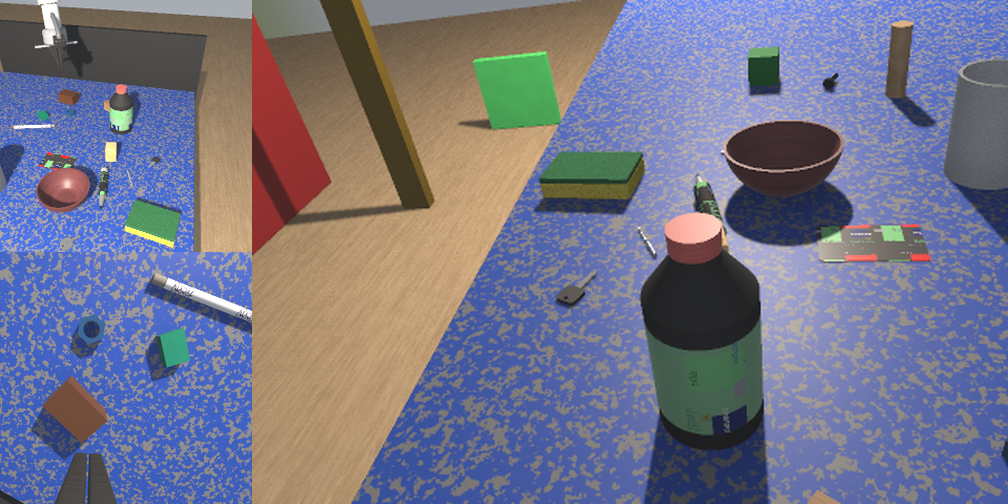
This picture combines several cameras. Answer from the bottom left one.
Please identify which of the point at x=247, y=341 and the nut at x=90, y=319 is nearest the camera. Answer in a sentence.
In the comparison between the point at x=247, y=341 and the nut at x=90, y=319, the closer to the camera is the nut at x=90, y=319.

Is the block at x=76, y=409 nearer the camera than the point at x=50, y=498 is? Write 1 for yes and 0 for no.
1

depth from camera for the pen at x=210, y=300
(Unit: mm) A rough figure will do. Answer in a sentence.
The pen at x=210, y=300 lies at roughly 226 mm from the camera.

Distance of the point at x=202, y=276 from the lens (mm)? A rough figure will do. Answer in a sentence.
In camera coordinates, the point at x=202, y=276 has a depth of 230 mm.

What is the depth value of the point at x=56, y=448 (mm)? A rough figure will do. Tell me briefly.
The point at x=56, y=448 sits 239 mm from the camera.

How much distance lies between the pen at x=210, y=300 and the nut at x=90, y=319, point to point (mm)? A rough figure will do. Answer in a sentence.
Going straight from the pen at x=210, y=300 to the nut at x=90, y=319 covers 118 mm.

How far away does the point at x=159, y=457 sit from the point where this was shot (mm)? A rough figure will do. Answer in a sentence.
From the lens, the point at x=159, y=457 is about 263 mm away.

